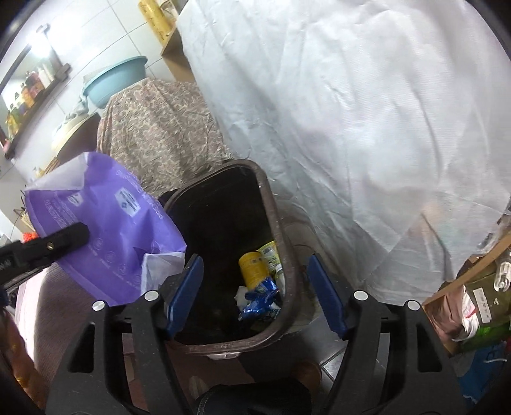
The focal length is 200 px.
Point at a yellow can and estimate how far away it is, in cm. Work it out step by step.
Location: (252, 268)
Edges: (241, 274), (267, 265)
Size in the image = sqrt((267 - 241)^2 + (274 - 265)^2) = 28 px
True size: about 7.1 cm
Distance = focal length * true size / size in the image = 200 * 7.1 / 28 = 50.7 cm
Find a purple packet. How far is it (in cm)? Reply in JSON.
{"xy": [111, 230], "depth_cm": 12.8}
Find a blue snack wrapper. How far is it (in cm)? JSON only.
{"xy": [258, 300], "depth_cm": 44.2}
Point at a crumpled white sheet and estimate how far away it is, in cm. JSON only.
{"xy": [351, 127], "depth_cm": 14.8}
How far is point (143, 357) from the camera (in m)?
0.039
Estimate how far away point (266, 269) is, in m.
0.494
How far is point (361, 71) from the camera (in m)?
0.109
